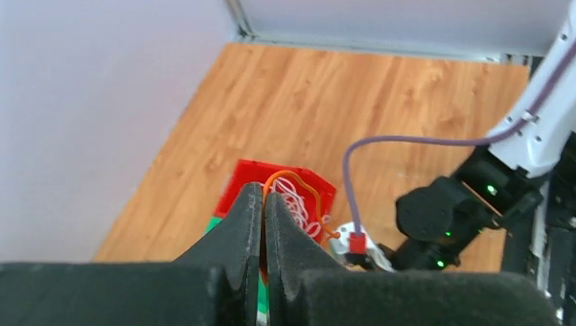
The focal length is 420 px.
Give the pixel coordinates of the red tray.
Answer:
(249, 177)

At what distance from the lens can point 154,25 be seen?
2.784ft

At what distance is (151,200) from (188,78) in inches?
12.16

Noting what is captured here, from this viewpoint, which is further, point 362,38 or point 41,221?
point 362,38

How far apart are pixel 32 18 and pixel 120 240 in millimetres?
444

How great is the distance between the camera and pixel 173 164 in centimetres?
90.3

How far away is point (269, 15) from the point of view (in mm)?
1058

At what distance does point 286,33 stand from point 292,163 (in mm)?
434

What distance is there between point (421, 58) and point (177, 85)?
1.792ft

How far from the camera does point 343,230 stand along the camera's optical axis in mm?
504

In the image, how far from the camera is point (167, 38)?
0.89 meters

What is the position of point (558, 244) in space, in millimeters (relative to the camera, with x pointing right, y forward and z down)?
(394, 629, 119)

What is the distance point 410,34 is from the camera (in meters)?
0.95

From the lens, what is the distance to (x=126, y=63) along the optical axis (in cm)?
80.3

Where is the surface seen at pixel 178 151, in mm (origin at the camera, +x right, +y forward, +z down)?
(-247, 921, -27)

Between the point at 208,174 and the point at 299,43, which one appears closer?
the point at 208,174

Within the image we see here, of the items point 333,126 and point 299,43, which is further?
point 299,43

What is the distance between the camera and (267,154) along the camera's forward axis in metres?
0.85
